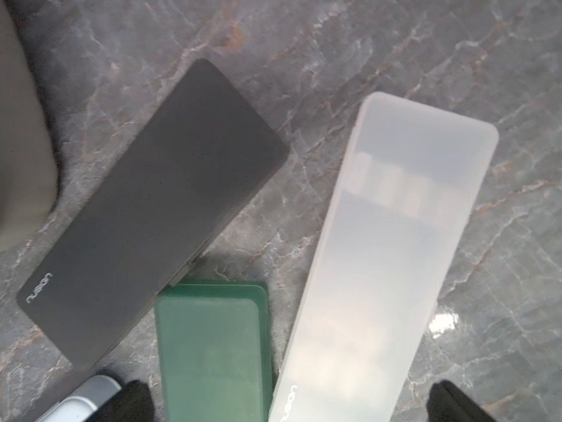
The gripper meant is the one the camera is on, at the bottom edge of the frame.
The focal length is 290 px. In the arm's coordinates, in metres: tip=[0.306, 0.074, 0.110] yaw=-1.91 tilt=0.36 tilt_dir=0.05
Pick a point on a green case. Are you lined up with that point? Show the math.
Green case: pixel (212, 317)
Spot straight below the gripper: (307, 305)
Offset right in the image ≈ -0.056 m
Offset up in the image ≈ -0.008 m
Image right, in the arm's axes = (cos(yaw), sin(yaw)) = (cos(-1.91), sin(-1.91)) = (-0.333, -0.943)
Image up, in the arm's axes = (-sin(yaw), cos(yaw)) = (0.943, -0.333)
Move = offset right × image right + offset up × image up = -0.056 × (-0.333, -0.943) + (-0.008) × (0.943, -0.333) = (0.011, 0.055) m
Target = tip + move = (0.306, 0.074) + (0.011, 0.055) = (0.317, 0.129) m
Distance to move = √(0.011² + 0.055²) = 0.056 m
Lined up (within 0.02 m)? 0.056 ≥ 0.02, so no
